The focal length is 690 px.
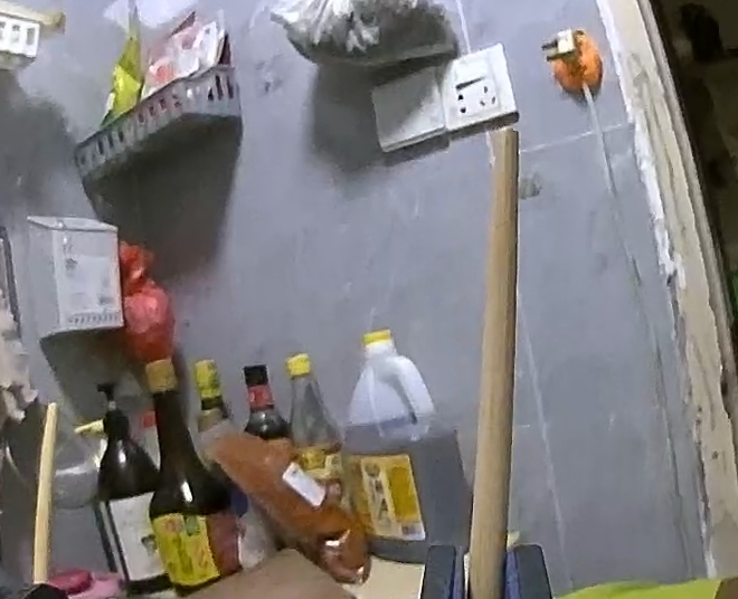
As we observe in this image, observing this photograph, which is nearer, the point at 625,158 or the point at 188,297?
the point at 625,158

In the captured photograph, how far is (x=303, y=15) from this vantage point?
0.767 m

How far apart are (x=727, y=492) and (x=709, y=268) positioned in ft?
0.775

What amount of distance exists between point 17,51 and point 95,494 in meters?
0.578

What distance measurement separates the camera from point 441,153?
78.1 centimetres

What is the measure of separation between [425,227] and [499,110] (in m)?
0.159

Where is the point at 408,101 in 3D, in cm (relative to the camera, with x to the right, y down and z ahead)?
(4.2, -23.6, 79.3)

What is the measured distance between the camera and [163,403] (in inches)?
29.83

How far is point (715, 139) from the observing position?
174.0cm

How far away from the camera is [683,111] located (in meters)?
0.713

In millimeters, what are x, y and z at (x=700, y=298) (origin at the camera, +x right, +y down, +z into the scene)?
(334, -7, 643)

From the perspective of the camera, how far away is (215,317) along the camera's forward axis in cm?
96.6

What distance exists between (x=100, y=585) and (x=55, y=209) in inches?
20.49

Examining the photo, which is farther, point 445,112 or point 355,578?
point 445,112

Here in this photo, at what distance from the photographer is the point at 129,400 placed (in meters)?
0.854

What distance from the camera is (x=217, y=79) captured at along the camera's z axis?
0.908m

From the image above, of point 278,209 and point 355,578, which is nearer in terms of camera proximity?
point 355,578

